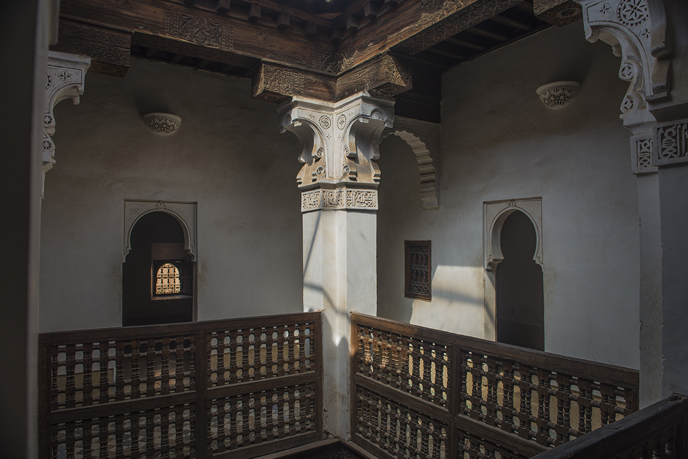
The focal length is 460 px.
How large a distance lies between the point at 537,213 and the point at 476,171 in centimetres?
112

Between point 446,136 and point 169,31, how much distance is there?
4309mm

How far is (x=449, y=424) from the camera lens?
356cm

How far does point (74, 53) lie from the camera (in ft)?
11.6

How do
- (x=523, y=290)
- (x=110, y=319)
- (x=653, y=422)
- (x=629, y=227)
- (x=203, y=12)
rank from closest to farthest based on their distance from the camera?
(x=653, y=422) → (x=203, y=12) → (x=629, y=227) → (x=110, y=319) → (x=523, y=290)

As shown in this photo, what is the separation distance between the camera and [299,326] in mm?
4652

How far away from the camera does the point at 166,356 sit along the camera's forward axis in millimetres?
3908

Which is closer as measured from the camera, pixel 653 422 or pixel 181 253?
pixel 653 422

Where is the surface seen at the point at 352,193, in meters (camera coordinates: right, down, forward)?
(0.09, -0.38, 4.82)

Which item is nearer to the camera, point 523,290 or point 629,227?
point 629,227

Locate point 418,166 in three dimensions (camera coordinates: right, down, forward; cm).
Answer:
(121, -102, 742)

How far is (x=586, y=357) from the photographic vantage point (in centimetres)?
509

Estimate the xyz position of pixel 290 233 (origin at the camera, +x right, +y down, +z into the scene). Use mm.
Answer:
(-912, 71, 7777)

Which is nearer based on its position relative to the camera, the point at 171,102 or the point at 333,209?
the point at 333,209

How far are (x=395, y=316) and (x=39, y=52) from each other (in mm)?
7909

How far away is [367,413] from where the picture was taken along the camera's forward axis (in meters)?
4.50

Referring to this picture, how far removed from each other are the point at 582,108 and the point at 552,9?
8.47 ft

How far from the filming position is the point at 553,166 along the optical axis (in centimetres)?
554

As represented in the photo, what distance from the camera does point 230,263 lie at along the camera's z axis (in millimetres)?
7145

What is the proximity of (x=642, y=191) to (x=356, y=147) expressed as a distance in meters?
2.85

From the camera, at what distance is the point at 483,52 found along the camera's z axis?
20.6 ft

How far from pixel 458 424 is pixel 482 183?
379 centimetres

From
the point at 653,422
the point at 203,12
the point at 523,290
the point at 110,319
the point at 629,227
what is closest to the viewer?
the point at 653,422
